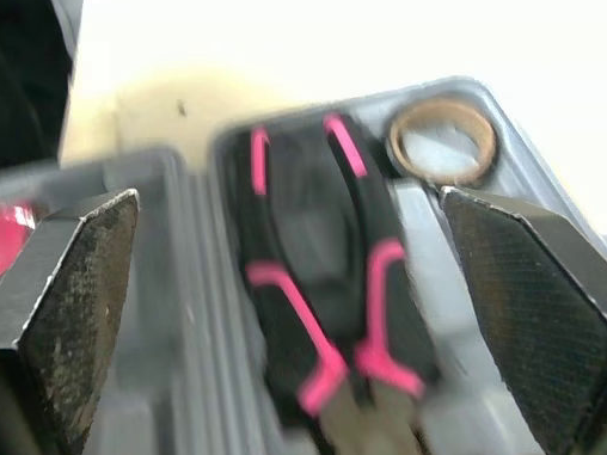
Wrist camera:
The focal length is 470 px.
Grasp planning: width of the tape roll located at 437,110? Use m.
0.039 m
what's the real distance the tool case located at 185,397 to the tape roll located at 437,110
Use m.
0.138 m
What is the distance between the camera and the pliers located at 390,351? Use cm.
13.7 cm
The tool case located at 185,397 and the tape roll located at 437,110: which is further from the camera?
The tape roll
